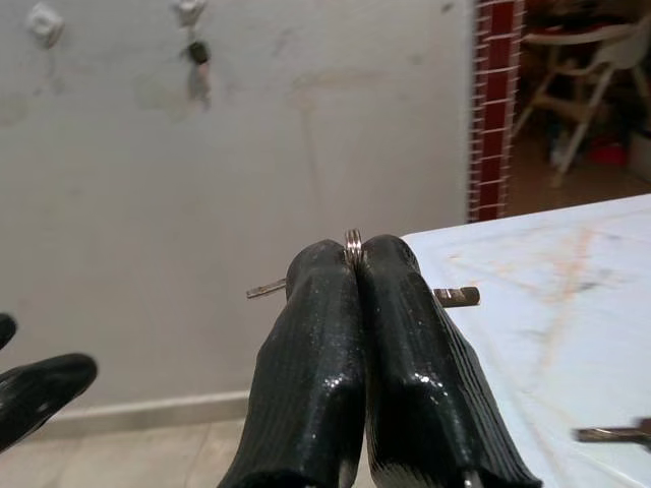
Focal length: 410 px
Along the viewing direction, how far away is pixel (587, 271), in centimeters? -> Approximately 31.3 centimeters.
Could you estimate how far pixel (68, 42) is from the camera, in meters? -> It's about 0.695 meters away.
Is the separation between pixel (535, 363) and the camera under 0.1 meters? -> no
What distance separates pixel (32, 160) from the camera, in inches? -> Around 31.7 inches.
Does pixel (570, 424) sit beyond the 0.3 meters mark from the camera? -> no
